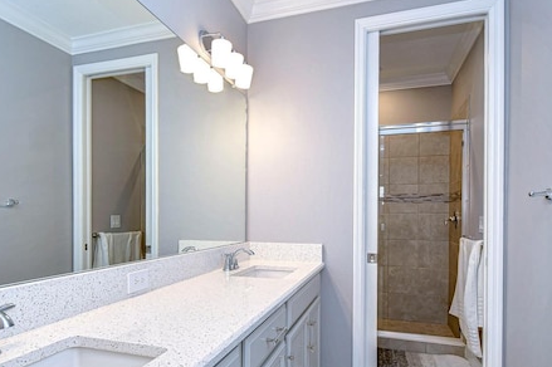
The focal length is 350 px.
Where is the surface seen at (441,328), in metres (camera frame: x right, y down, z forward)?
(1.60, 1.42, 3.46)

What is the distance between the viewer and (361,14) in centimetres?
237

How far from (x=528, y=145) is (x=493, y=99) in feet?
1.34

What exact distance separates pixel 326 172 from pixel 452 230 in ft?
6.34

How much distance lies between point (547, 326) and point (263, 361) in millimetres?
1250

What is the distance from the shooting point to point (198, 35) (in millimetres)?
1920

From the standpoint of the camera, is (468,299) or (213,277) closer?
(213,277)

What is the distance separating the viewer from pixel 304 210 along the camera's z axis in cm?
235

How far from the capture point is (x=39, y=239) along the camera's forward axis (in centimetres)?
96

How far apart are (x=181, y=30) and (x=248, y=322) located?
1.44 metres

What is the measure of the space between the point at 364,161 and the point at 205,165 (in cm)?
99

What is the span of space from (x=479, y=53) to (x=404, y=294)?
229 cm

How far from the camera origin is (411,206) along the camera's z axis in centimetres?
379

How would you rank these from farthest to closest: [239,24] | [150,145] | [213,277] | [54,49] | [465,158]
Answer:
[465,158] → [239,24] → [213,277] → [150,145] → [54,49]

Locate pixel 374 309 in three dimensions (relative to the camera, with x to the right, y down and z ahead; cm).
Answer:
(62, 82, 226)

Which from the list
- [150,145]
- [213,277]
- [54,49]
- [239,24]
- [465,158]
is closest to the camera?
[54,49]

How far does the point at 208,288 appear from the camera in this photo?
4.86ft

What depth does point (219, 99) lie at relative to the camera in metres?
2.18

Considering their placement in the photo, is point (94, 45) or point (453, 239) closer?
point (94, 45)

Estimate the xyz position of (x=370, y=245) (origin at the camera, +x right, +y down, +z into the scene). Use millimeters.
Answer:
(599, 408, 2298)

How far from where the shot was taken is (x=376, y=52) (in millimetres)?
2375

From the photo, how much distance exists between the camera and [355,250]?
88.2 inches

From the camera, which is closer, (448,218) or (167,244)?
(167,244)
